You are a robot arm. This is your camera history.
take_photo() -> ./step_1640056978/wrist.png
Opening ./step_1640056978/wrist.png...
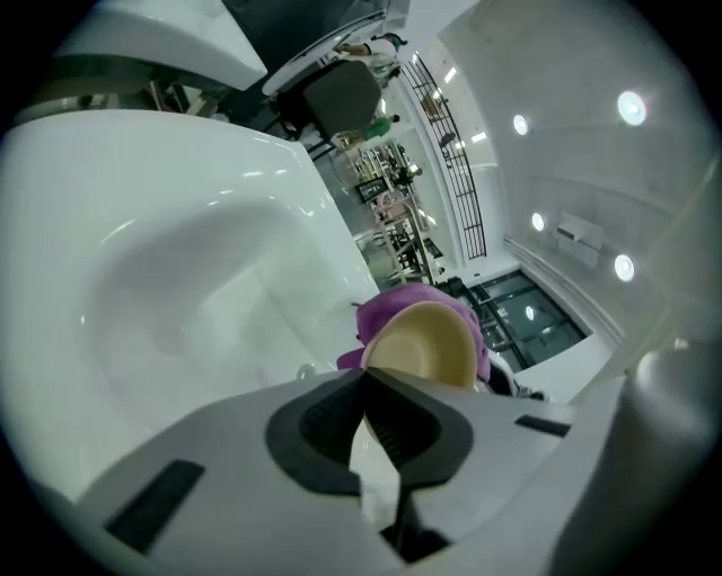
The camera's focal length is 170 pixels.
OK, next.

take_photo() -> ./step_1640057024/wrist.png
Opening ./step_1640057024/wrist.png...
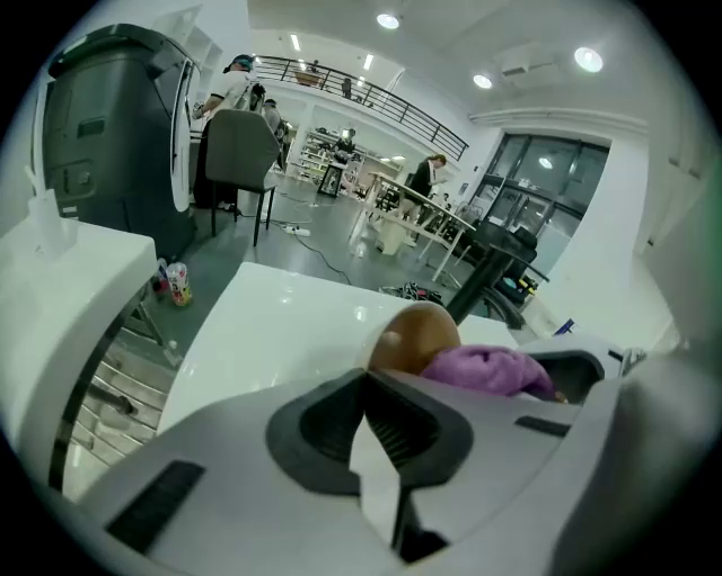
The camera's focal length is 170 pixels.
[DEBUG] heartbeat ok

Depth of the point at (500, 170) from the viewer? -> 355.4 centimetres
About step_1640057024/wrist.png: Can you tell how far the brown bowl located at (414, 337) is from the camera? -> 14.3 centimetres
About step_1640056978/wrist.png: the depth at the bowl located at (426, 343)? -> 13.9 centimetres
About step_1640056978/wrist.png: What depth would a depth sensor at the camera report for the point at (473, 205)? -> 486.4 centimetres
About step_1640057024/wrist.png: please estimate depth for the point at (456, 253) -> 173.2 centimetres
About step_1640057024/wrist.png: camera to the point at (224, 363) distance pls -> 12.3 centimetres
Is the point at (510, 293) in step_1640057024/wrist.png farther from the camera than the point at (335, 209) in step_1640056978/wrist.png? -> yes
